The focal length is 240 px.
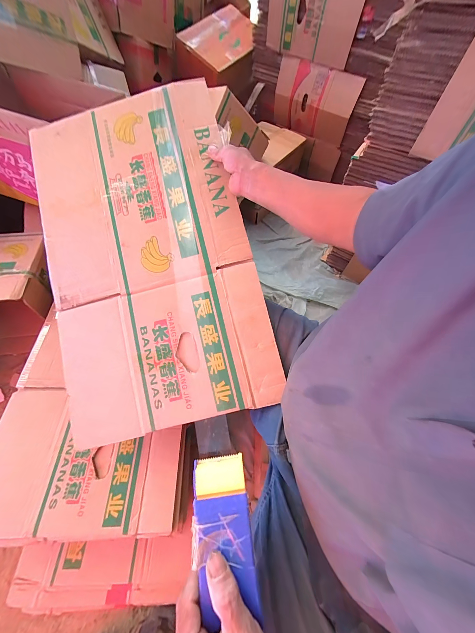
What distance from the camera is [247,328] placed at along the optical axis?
0.435 meters

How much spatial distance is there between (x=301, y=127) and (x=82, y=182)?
50.88 inches

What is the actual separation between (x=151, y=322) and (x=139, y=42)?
136.6 cm

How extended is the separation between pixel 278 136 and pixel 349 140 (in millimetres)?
365

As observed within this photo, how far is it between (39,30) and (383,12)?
150.7 centimetres

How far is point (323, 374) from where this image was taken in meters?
0.268

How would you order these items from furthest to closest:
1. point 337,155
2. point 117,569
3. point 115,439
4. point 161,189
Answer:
point 337,155
point 117,569
point 161,189
point 115,439

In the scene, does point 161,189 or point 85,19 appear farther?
point 85,19

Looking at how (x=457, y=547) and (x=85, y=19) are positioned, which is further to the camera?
(x=85, y=19)

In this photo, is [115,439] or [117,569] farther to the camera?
[117,569]

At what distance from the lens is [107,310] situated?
46.6 cm

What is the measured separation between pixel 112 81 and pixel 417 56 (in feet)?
3.604

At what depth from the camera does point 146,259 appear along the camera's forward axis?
1.520 feet

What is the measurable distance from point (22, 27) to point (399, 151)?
1108mm

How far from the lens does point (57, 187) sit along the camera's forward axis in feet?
1.649

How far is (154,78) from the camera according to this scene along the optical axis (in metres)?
1.174

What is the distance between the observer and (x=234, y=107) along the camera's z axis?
84.7 cm

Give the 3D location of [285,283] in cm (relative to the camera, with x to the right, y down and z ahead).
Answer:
(21.0, -14.3, 102.2)

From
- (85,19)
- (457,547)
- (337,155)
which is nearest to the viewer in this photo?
(457,547)

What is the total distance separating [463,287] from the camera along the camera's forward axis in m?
0.171

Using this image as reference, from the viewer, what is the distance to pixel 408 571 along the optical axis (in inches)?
6.41

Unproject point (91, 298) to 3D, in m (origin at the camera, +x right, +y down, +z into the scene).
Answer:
(-0.289, -0.036, 0.467)

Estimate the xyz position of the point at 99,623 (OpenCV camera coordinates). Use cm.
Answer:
(-30.4, 67.3, 51.7)
